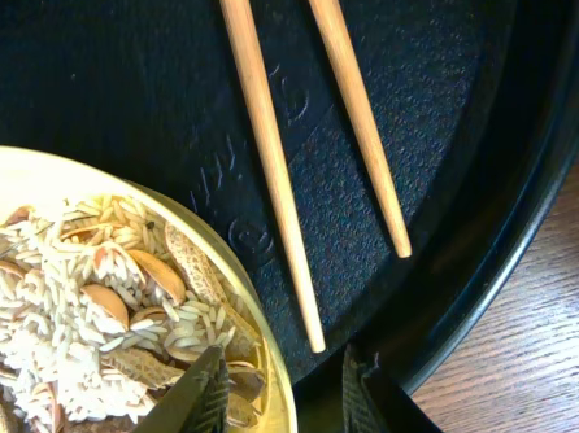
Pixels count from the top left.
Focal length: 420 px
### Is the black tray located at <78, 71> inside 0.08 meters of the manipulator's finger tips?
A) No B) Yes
A) No

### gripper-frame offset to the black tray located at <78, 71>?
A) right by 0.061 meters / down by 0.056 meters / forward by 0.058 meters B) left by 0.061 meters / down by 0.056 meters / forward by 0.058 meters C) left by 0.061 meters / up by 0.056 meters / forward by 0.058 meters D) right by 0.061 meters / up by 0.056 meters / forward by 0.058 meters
C) left by 0.061 meters / up by 0.056 meters / forward by 0.058 meters

